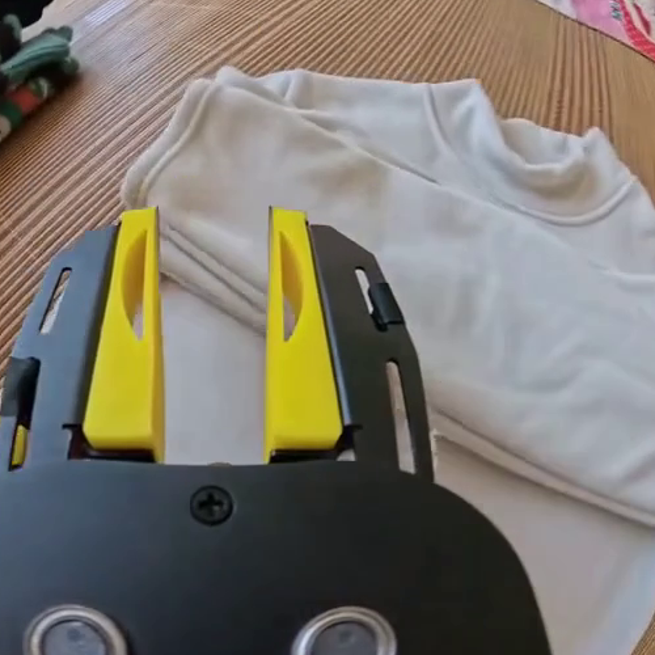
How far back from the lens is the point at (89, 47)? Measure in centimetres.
29.9 cm
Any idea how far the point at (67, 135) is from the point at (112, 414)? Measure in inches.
13.1 in
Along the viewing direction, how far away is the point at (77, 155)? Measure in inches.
9.6 in
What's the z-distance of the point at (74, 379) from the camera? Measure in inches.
2.5 in
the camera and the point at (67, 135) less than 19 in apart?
Yes
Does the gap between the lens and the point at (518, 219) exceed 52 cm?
No
